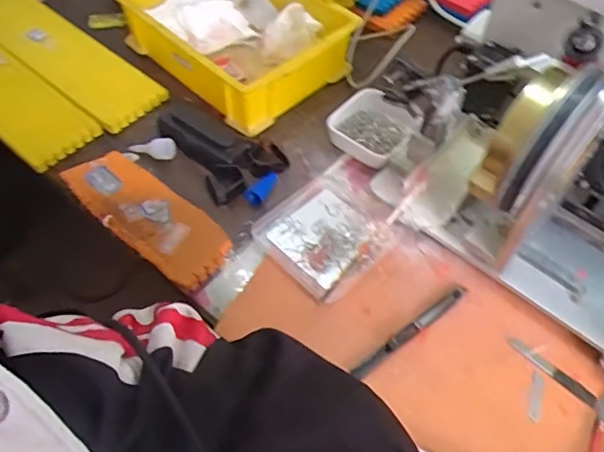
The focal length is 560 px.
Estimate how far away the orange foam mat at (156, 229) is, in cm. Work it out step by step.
Opposite edges: (81, 163), (215, 273)
Actual span: about 16.8 cm
Span in the image = sqrt((215 - 81)^2 + (273 - 163)^2) = 173 px
Distance = focal length * actual span / span in the image = 560 * 16.8 / 173 = 54.4 cm
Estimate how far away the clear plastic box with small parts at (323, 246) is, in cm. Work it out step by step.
Opposite edges: (287, 198), (362, 273)
Actual span: about 10.1 cm
Span in the image = sqrt((362 - 287)^2 + (273 - 198)^2) = 106 px
Distance = focal length * actual span / span in the image = 560 * 10.1 / 106 = 53.4 cm
